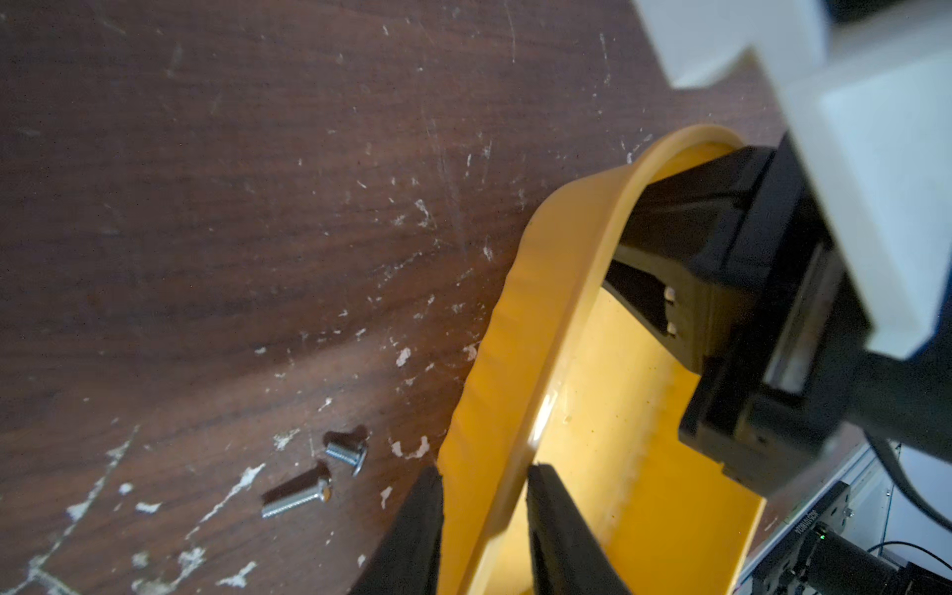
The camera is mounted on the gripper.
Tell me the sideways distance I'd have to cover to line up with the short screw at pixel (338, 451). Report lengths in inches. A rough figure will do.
left 2 inches
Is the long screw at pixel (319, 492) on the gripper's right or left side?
left
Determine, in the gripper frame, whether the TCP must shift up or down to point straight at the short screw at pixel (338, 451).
down
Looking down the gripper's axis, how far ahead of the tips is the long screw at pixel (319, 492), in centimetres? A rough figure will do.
2 centimetres
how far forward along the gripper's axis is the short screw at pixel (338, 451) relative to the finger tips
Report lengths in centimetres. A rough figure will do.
3 centimetres
